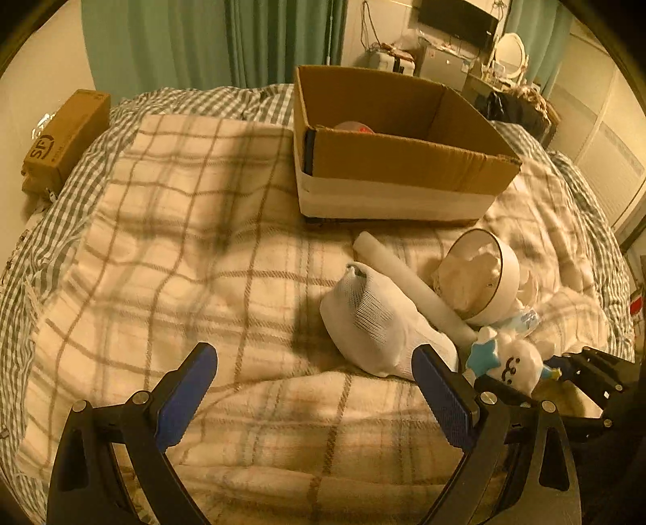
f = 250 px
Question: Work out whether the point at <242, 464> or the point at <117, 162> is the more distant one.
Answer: The point at <117, 162>

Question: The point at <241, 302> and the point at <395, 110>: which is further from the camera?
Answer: The point at <395, 110>

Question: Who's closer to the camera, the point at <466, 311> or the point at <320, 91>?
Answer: The point at <466, 311>

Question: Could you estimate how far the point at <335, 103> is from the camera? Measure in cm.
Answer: Approx. 27.1 centimetres

